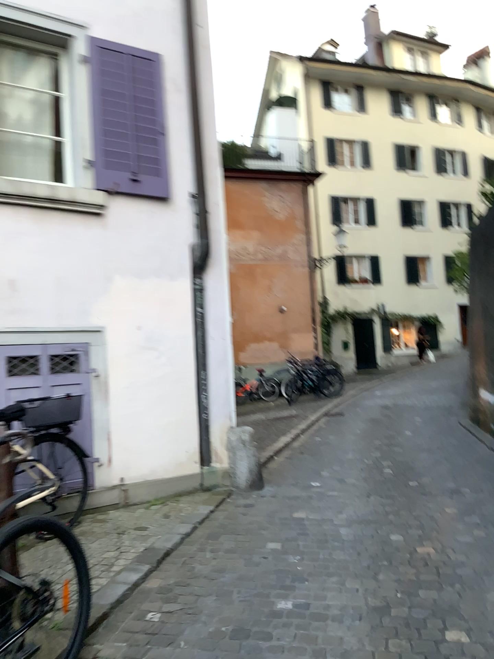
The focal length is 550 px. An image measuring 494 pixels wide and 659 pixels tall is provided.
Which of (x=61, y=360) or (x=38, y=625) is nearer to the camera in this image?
(x=38, y=625)

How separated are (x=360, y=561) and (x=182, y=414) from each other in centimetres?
212

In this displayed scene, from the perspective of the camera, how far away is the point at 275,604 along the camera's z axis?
2.71 m

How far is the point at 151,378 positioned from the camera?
4684 millimetres

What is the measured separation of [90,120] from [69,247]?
1100 mm

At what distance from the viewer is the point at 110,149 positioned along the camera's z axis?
4668mm

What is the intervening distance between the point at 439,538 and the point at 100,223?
3.47m

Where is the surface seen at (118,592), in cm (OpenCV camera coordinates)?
(-67, 142, 289)

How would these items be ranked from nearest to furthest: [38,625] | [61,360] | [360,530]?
[38,625] → [360,530] → [61,360]

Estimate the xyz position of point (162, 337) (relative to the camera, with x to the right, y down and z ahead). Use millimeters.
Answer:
(-730, 130, 4785)

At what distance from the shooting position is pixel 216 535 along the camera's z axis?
3666mm

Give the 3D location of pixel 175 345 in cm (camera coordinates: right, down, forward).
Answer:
(-63, 20, 485)

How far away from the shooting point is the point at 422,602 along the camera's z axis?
269 centimetres

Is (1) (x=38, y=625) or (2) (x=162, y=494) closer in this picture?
(1) (x=38, y=625)

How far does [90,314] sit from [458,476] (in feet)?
11.4

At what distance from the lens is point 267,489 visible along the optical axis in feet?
15.4

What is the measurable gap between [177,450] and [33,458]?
130 centimetres

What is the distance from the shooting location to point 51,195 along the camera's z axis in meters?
4.34

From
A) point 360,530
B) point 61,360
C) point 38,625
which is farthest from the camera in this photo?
point 61,360

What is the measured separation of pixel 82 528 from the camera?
3.78 metres

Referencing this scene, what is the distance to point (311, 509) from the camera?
4129mm

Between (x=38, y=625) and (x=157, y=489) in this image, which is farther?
(x=157, y=489)

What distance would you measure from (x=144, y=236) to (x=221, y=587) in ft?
9.73
